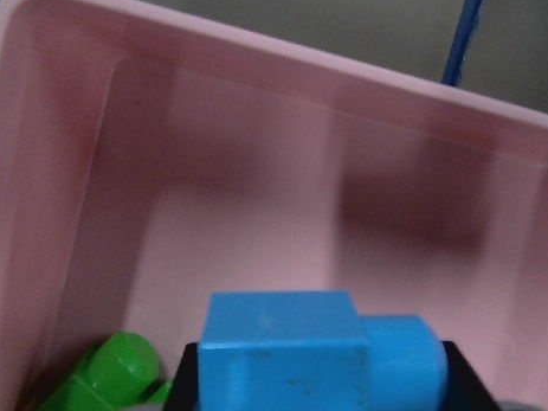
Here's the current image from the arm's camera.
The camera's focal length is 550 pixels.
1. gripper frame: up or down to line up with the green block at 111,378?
down
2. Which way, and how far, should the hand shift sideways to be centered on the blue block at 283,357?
1.2 cm to the left
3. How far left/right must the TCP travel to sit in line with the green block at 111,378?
8.6 cm to the left
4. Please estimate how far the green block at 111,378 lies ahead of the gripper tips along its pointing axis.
6.6 cm
